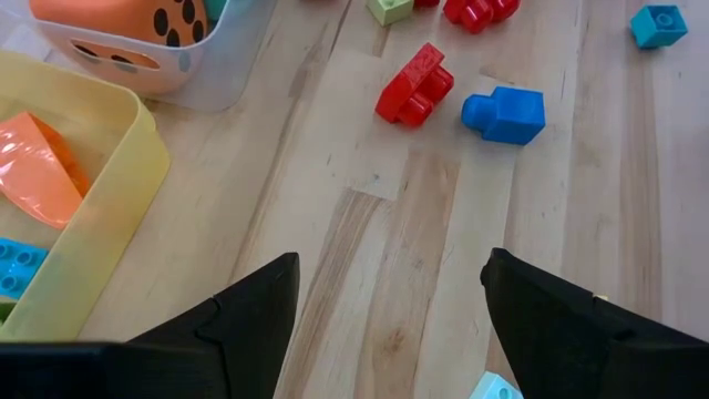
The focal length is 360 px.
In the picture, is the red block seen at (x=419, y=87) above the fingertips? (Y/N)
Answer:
Y.
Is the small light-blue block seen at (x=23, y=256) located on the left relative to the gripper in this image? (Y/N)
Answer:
Y.
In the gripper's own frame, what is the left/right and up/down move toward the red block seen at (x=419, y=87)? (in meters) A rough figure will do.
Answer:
0.04 m right, 0.04 m up.
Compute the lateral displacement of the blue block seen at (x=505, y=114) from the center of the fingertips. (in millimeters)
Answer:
102 mm right.
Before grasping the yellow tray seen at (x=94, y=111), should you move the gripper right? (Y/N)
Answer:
N.
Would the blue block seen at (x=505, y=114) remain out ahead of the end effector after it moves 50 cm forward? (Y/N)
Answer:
N.
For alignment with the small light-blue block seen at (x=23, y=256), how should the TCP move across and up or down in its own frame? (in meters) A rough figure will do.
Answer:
0.22 m left, 0.05 m down.
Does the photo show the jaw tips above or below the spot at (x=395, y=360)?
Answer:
Above.
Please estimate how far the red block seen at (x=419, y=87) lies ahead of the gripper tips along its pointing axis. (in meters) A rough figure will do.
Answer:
About 0.21 m.
